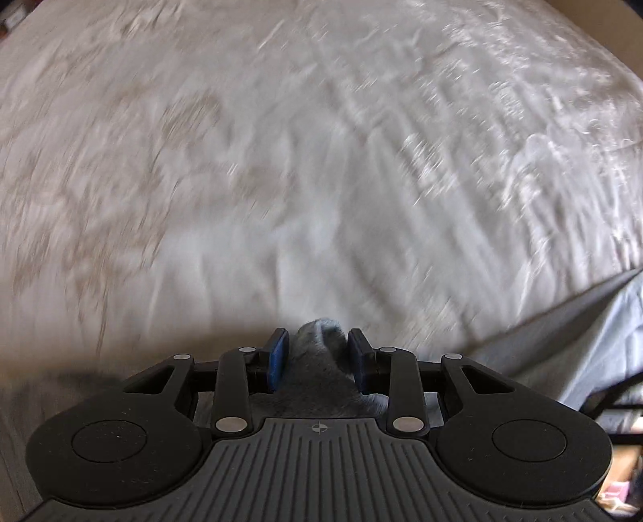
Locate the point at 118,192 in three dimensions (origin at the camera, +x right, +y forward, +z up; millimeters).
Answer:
(-149, 181, 57)

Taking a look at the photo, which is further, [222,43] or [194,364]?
[222,43]

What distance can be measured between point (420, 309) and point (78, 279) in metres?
0.237

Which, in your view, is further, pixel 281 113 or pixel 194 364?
pixel 281 113

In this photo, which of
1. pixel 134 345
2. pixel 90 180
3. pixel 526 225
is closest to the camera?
pixel 134 345

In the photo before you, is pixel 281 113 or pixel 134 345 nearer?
pixel 134 345

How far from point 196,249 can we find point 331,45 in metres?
0.244

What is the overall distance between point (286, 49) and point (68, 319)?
0.986ft

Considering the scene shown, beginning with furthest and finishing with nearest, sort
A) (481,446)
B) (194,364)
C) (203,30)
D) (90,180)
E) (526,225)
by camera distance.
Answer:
(203,30), (526,225), (90,180), (194,364), (481,446)

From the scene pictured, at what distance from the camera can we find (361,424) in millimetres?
63

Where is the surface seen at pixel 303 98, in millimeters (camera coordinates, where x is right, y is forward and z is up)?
(-13, 218, 140)

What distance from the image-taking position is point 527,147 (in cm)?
23.6

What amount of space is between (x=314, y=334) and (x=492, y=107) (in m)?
0.296

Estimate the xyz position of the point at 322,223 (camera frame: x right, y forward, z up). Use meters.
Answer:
(0.002, 0.192, 0.030)

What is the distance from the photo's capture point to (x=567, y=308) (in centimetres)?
19.4

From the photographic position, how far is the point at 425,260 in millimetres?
191

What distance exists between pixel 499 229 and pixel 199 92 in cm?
27.4

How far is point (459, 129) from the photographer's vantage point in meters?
0.228

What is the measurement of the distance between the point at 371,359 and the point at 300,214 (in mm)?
117

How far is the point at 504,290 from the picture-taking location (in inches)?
7.52

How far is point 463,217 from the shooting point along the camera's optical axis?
20.3 centimetres

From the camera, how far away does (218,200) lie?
188 mm

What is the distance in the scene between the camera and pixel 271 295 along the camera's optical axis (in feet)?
0.579
